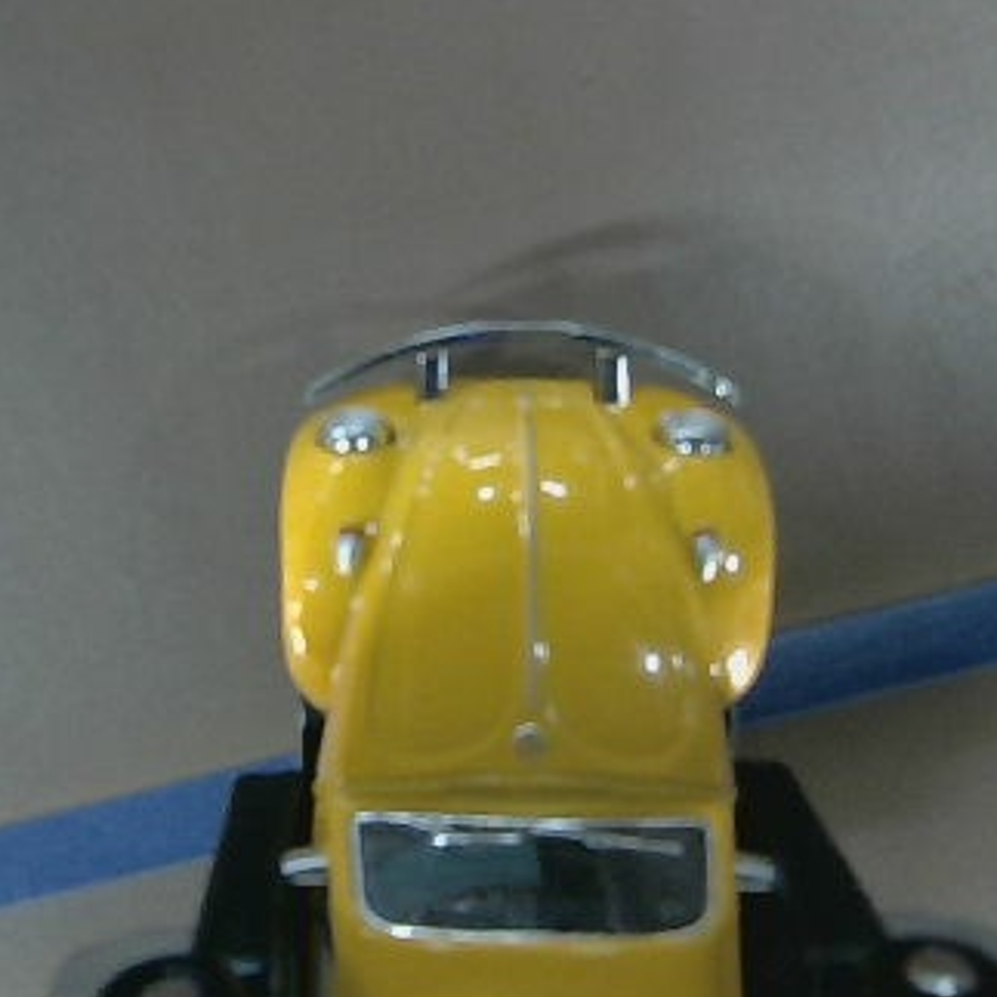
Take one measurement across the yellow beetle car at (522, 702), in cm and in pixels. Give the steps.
Actual size ≈ 4.1 cm
Endpoints: (307, 702), (733, 702)
Size in pixels = 733 − 307 = 426 px
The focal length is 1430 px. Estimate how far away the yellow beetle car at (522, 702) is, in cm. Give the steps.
Distance = focal length × actual size / size in pixels = 1430 × 4.1 / 426 = 13.8 cm
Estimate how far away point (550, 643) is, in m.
0.13
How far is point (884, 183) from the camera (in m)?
0.16
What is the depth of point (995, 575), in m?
0.17
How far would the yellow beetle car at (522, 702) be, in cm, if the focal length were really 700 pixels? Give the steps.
Distance = focal length × actual size / size in pixels = 700 × 4.1 / 426 = 6.7 cm
